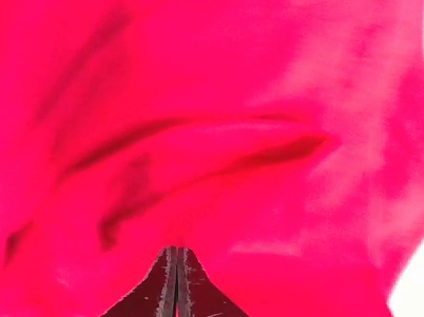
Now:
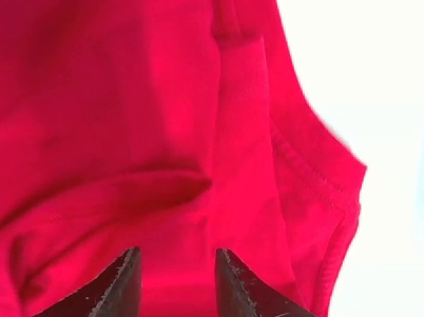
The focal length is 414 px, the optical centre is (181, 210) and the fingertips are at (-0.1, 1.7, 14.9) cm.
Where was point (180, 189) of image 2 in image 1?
[297, 144]
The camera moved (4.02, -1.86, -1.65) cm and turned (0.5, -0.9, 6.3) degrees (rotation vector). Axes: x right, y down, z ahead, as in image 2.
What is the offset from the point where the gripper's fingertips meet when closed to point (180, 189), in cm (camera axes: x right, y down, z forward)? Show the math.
In image 1: (297, 144)
Lens distortion: small
With the camera's turn undone = (297, 144) rotated by (-0.5, 0.9, -6.3) degrees = (296, 135)
Parallax in x = 296 - 180 = 116 px
Pixels from centre = 296 - 181 = 115 px
Depth = (focal length * move right - pixels from centre * move ahead) / parallax = (414 * 4.02 - 115 * (-1.65)) / 116 = (1664.28 - (-189.75)) / 116 = 1854.03 / 116 = 16.0 cm
Right of the camera = (x - centre x) * depth / focal length = (180 - 181) * 16.0 / 414 = 0.0 cm
Down from the camera = (y - centre y) * depth / focal length = (189 - 210) * 16.0 / 414 = -0.8 cm
From the fingertips = (right, down, depth) - fingertips = (0.0, -0.8, 16.0) - (-0.1, 1.7, 14.9) = (0.1, -2.5, 1.1) cm
Between the fingers? no
